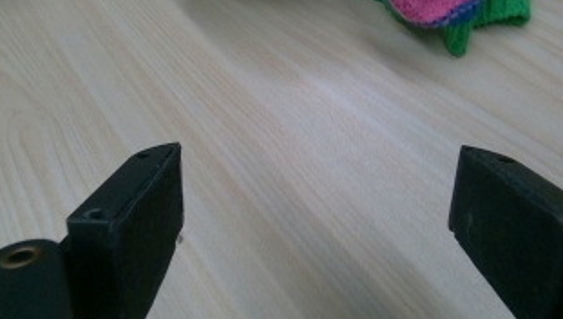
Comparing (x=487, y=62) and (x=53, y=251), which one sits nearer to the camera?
(x=53, y=251)

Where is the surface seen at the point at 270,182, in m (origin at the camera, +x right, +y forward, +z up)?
(-0.004, 0.155, -0.009)

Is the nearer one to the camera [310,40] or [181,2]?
[310,40]

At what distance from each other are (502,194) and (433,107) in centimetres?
8.6

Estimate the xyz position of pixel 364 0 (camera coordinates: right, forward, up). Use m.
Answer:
(0.041, 0.190, 0.078)

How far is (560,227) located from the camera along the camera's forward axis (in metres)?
0.064

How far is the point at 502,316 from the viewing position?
12.2cm

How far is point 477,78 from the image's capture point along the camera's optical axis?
0.159m

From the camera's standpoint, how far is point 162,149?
0.089 meters

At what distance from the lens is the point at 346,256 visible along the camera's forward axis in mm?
138

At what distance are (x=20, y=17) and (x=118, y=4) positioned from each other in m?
0.067

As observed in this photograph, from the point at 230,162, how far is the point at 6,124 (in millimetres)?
124

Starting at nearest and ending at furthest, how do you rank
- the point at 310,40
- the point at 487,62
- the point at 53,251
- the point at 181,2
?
the point at 53,251, the point at 487,62, the point at 310,40, the point at 181,2

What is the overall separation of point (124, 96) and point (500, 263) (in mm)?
171

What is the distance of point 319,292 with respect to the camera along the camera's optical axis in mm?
134

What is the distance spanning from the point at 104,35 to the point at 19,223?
10.8 cm

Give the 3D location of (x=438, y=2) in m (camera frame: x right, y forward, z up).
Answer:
(0.061, 0.150, 0.061)

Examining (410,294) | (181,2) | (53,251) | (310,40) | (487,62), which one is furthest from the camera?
(181,2)

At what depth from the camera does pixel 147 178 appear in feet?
0.256

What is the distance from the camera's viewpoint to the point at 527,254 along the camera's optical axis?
0.072m

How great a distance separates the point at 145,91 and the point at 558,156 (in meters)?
0.174

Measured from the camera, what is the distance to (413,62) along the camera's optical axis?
168mm

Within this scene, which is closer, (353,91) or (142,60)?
(353,91)
